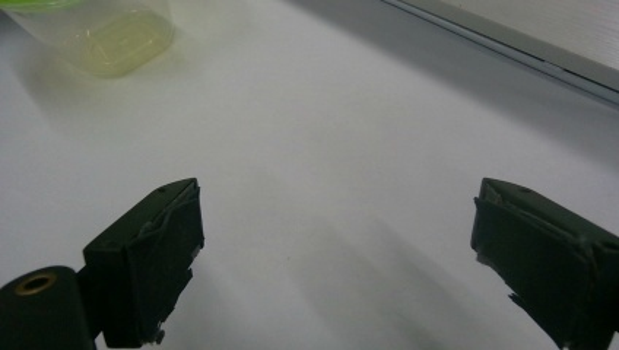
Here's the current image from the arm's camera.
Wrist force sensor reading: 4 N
Point <208, 66> or point <606, 130>: which one is nearer the camera?

point <606, 130>

Guess how far the container near <102, 37> is from the lens. (in cm)

roughly 23.5 cm

Distance of point <349, 63> from the lens? (in cm)

roughly 19.4 cm

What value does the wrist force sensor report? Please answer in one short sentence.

The wrist force sensor reports 4 N.

What's the depth to point <113, 108>? (in cm)

roughly 19.4 cm

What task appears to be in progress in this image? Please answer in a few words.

Unclear; the open gripper holds nothing.

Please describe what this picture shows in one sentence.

Two dark gripper fingers are held apart over a plain, pale surface, with part of a translucent plastic container with a green rim visible in the upper left corner.

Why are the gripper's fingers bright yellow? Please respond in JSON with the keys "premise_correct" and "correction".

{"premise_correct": false, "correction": "The gripper's fingers are dark, nearly black, rather than bright yellow."}

